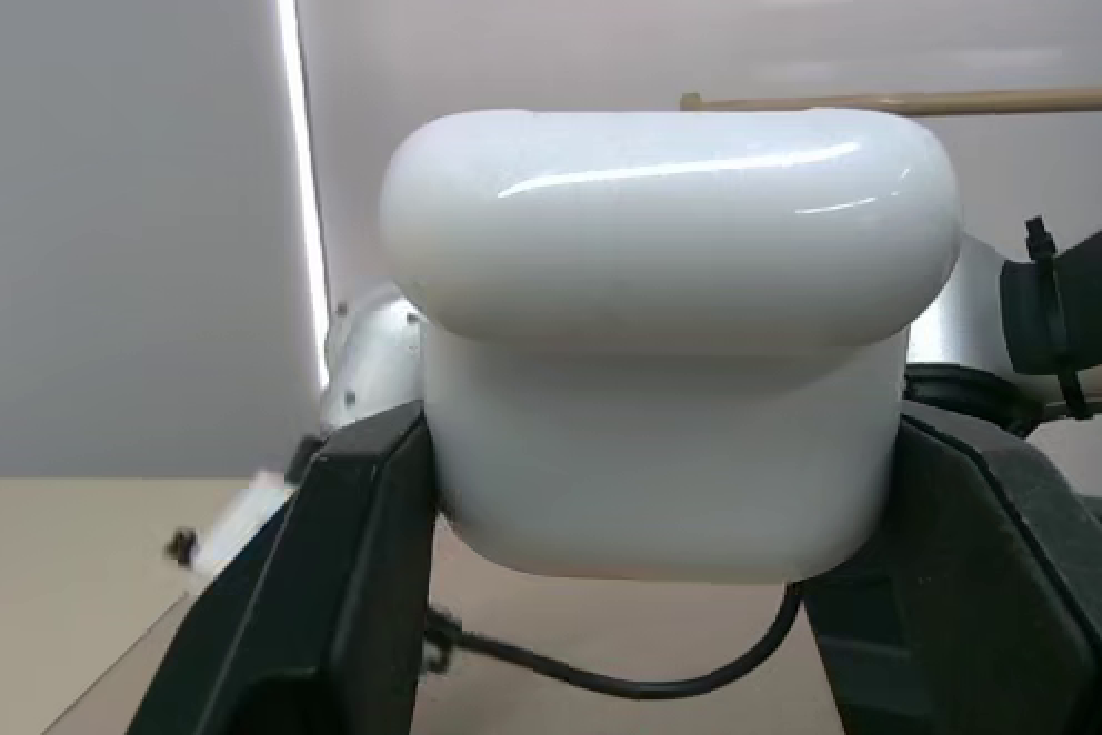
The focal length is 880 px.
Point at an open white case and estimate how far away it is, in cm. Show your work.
Pixel: (667, 371)
Opposite edges: (423, 347), (905, 347)
Size in pixels = 905 − 423 = 482 px
True size ≈ 4.8 cm
Depth = focal length × true size ÷ size in pixels = 880 × 4.8 ÷ 482 = 8.8 cm
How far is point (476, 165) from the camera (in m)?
0.075
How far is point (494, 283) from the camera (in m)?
0.075
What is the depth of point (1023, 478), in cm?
7.4
